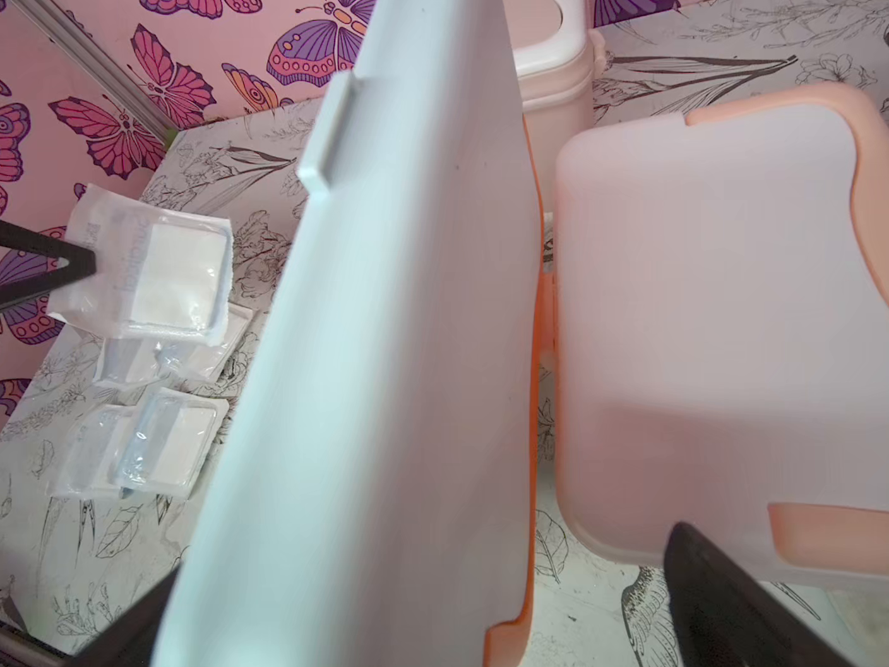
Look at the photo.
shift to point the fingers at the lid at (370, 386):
0.014m left / 0.045m up
